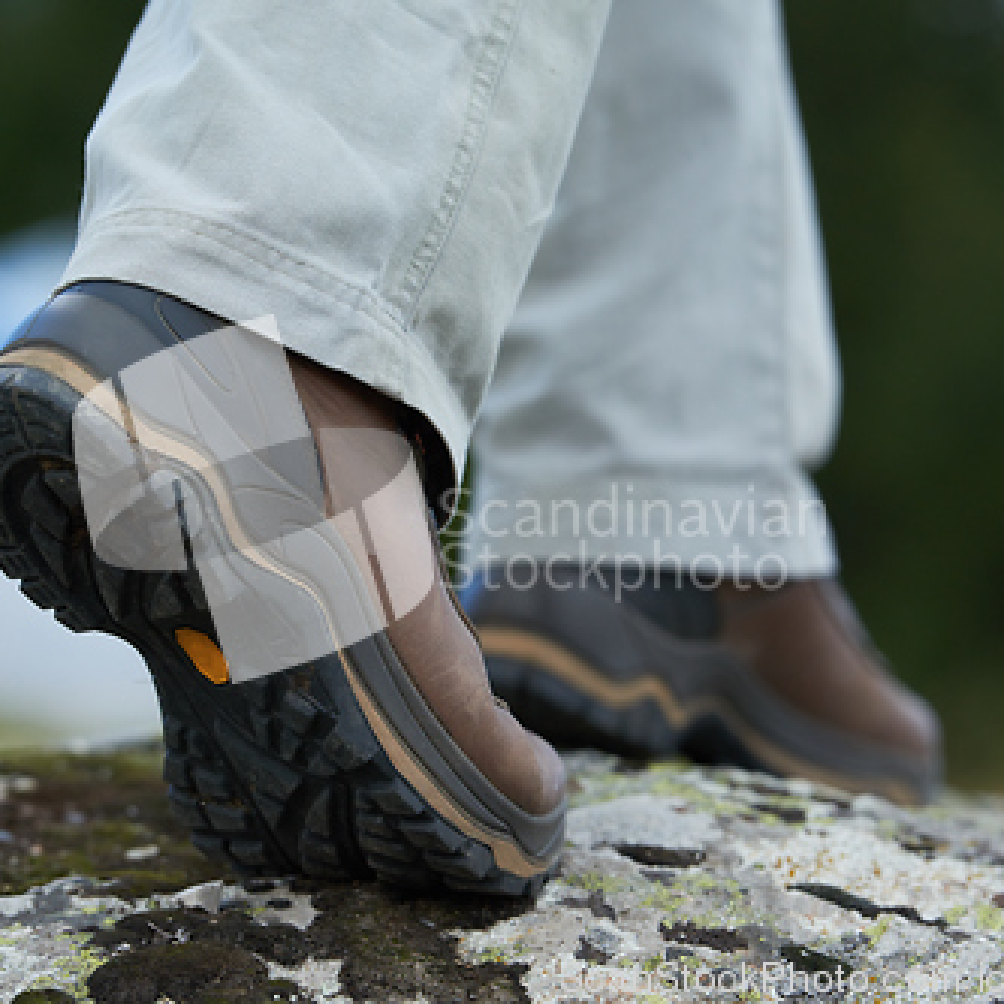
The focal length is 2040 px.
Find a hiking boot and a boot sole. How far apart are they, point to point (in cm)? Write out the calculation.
Hiking boot: at (254, 592), depth ≈ 67.0 cm
Boot sole: at (260, 734), depth ≈ 70.4 cm
Difference across the image ≈ 5.0 cm
Depth difference = 70.4 − 67.0 = 3.4 cm
Straight-line distance = √(difference across the image² + depth difference²) = √(5.0² + 3.4²) = 6.0 cm
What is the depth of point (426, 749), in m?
0.712
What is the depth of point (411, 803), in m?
0.711
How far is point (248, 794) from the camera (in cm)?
73.8
